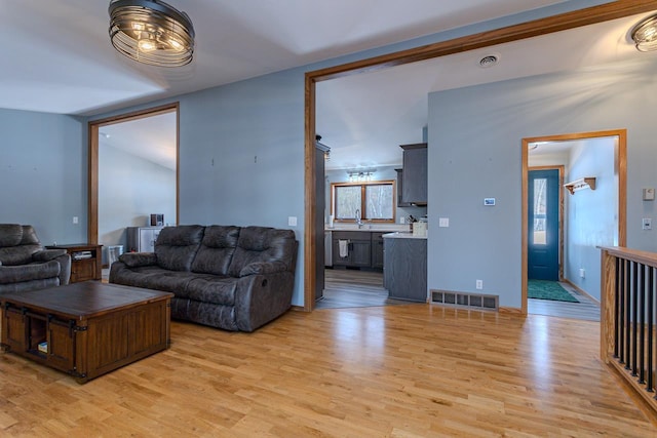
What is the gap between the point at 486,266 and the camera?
149 inches

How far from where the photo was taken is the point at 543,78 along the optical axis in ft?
11.6

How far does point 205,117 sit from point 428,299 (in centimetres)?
391

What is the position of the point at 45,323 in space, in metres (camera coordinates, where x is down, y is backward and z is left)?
(0.78, -2.34, 2.11)

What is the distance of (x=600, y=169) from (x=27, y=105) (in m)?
8.35

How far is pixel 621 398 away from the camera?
6.30ft

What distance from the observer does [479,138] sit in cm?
380

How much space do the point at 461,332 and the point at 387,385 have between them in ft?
4.29

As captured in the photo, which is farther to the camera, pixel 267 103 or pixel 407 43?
pixel 267 103

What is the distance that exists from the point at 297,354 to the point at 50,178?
547 centimetres

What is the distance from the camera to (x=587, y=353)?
2.55 metres

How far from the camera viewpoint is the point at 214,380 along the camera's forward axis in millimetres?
2125

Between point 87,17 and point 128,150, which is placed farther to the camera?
point 128,150

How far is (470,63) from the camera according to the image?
131 inches

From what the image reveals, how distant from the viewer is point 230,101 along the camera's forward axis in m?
4.22

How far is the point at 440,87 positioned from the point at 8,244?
20.4 feet

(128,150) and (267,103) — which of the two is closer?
(267,103)

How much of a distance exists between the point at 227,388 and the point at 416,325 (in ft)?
6.44

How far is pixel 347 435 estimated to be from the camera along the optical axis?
159cm

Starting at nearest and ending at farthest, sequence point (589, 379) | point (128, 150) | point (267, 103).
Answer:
point (589, 379) → point (267, 103) → point (128, 150)

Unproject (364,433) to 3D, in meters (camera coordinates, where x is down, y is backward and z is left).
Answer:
(1.10, -1.61, -0.19)

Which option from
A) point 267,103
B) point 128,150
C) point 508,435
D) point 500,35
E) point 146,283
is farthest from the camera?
point 128,150

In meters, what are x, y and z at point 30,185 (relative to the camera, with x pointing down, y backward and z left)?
(-0.55, -5.04, 4.80)
